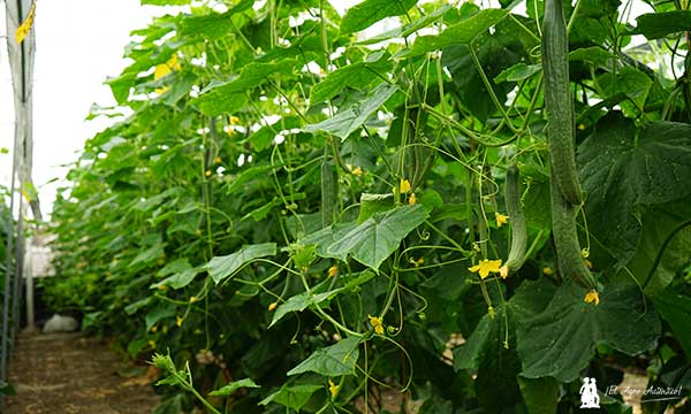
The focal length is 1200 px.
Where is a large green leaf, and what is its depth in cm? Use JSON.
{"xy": [584, 330], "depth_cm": 181.9}
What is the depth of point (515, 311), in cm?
194.8
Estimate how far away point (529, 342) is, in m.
1.847
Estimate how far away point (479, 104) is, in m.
1.954
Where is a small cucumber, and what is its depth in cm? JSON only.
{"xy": [568, 239], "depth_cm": 141.6}
